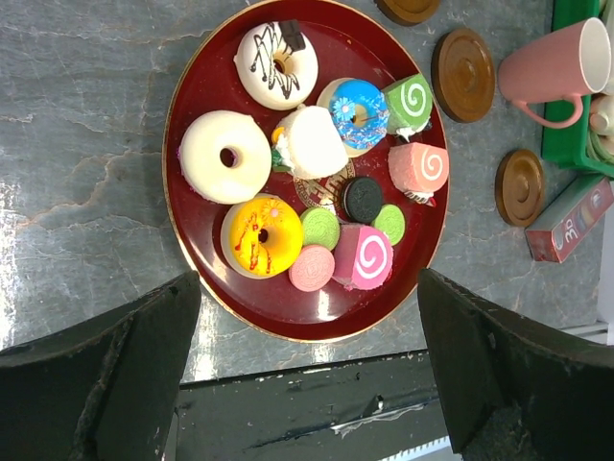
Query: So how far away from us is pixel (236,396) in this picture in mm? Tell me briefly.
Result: Somewhere near 323 mm.
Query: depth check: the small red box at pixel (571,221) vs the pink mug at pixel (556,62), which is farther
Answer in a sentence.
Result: It would be the small red box.
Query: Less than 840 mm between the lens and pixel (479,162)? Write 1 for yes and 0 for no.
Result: 1
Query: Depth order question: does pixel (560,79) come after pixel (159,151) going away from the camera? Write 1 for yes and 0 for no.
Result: 1
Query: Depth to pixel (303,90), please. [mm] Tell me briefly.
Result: 304 mm or so.
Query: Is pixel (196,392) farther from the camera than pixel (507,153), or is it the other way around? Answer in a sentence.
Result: Pixel (507,153) sits farther back.
